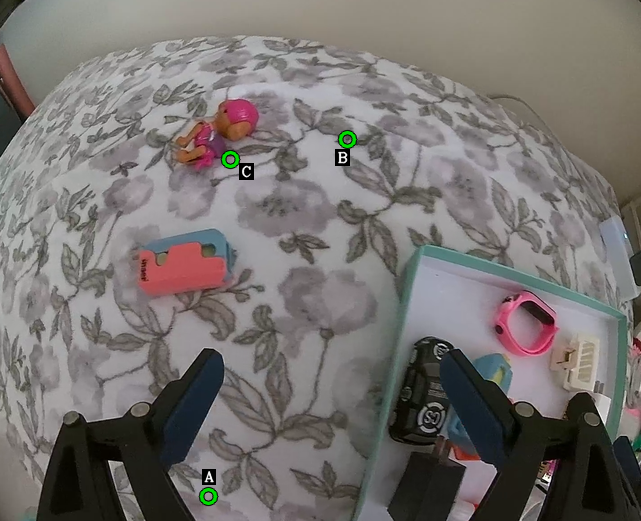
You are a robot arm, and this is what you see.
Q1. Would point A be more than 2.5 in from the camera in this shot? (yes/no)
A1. yes

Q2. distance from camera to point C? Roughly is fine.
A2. 9 in

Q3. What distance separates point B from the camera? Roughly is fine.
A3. 9 in

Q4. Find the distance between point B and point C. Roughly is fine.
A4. 4 in

